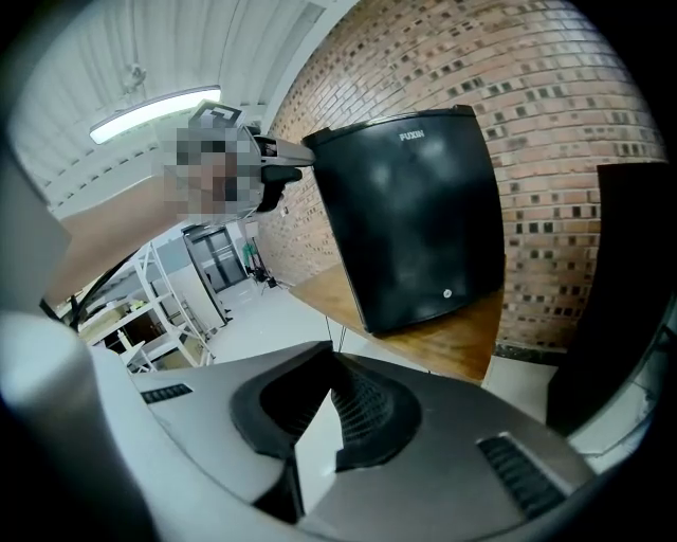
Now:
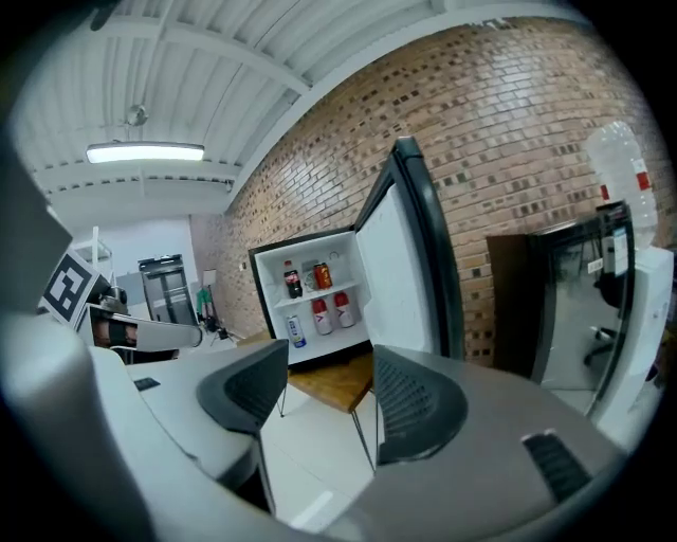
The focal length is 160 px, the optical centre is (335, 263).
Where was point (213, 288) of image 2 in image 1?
[257, 240]
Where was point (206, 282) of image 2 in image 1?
[250, 235]
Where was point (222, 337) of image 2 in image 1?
[271, 285]
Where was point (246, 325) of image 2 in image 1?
[295, 272]
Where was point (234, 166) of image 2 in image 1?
[258, 106]
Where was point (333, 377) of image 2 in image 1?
[438, 333]
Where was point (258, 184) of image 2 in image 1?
[290, 115]
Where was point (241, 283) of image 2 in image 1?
[285, 229]
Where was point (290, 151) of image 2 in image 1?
[325, 67]
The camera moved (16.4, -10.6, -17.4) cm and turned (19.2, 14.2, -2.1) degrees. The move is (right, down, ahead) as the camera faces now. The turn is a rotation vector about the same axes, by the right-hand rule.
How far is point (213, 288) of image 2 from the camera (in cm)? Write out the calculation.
Match in image 1: (257, 240)
Lens distortion: too large to triangulate
Estimated depth ≈ 380.7 cm
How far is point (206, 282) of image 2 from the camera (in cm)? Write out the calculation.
Match in image 1: (250, 235)
Lens distortion: too large to triangulate
Estimated depth ≈ 304.5 cm
